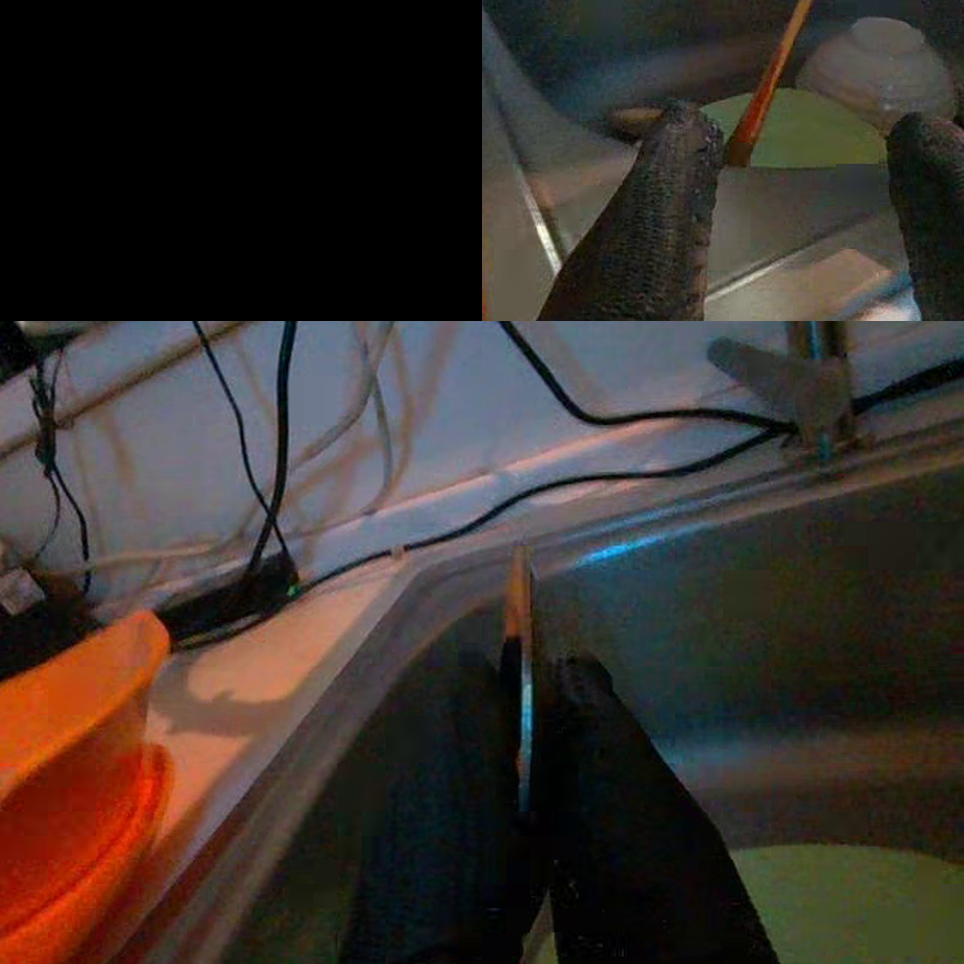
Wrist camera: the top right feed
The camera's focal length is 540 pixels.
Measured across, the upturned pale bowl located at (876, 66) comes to 13.5 centimetres.
